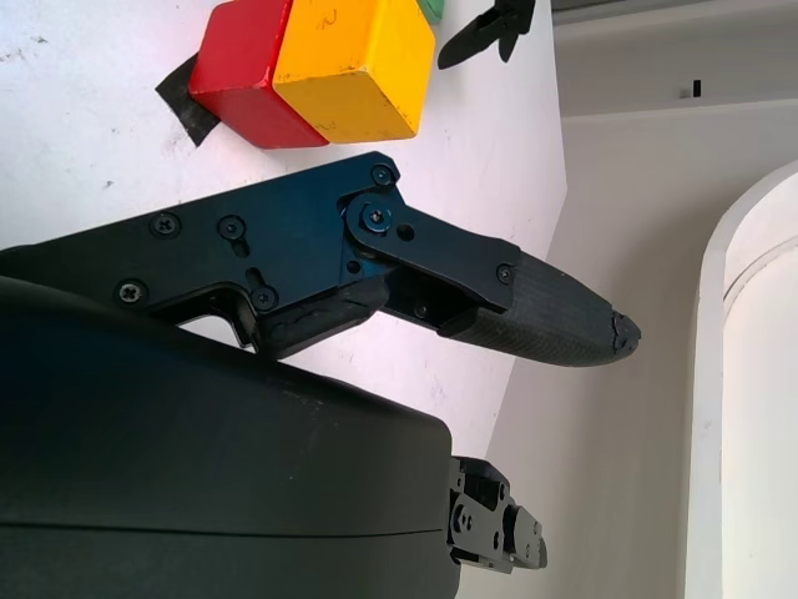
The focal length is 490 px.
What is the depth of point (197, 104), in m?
0.22
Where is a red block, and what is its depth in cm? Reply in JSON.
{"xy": [249, 69], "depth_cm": 20.2}
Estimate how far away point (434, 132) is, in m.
0.45
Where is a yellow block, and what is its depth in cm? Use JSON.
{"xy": [355, 64], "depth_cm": 17.8}
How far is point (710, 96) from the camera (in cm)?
133.7
